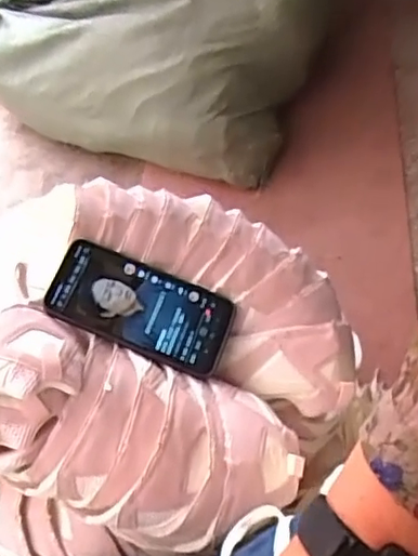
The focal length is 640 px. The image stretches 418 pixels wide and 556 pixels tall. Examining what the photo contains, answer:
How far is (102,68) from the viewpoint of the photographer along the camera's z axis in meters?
1.170

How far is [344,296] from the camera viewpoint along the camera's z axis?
1123 mm

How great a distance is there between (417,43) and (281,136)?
1.699 feet

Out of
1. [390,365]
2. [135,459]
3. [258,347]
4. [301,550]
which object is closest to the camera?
[301,550]

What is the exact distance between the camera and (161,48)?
111.8cm

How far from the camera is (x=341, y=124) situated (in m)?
1.335

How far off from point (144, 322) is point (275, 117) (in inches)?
29.97

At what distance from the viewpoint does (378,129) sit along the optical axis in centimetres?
134.9

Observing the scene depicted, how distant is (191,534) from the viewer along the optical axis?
0.549 metres

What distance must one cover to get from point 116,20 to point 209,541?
3.028 feet

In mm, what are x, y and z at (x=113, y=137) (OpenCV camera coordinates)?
(-188, -274, 1217)

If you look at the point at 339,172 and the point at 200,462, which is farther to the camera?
the point at 339,172

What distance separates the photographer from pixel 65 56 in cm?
117.8

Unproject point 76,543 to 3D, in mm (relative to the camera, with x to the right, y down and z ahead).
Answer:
(-133, 263, 657)

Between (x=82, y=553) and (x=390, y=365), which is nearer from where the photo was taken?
(x=82, y=553)

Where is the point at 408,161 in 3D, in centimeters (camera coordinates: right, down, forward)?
(40.2, -23.7, 129.1)

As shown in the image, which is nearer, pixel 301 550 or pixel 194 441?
pixel 301 550

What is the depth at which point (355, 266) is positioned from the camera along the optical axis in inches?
45.12

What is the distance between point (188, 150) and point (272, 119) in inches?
7.38

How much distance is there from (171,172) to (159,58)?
260 millimetres

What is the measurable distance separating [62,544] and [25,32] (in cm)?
96.3

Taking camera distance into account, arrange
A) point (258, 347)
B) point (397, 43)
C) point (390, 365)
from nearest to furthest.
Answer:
point (258, 347) → point (390, 365) → point (397, 43)

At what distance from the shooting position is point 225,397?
56.8 cm
